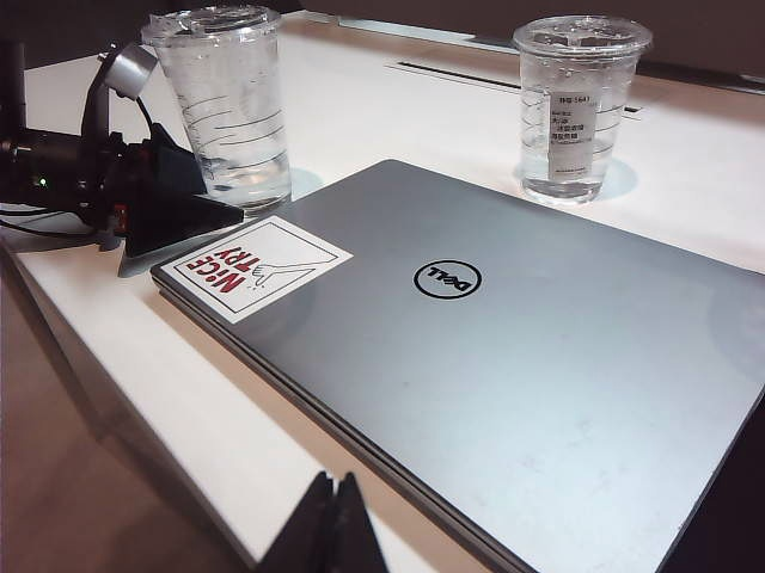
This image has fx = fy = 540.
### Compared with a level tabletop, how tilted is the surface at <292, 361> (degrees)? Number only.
2

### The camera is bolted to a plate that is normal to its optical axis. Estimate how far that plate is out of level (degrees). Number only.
54

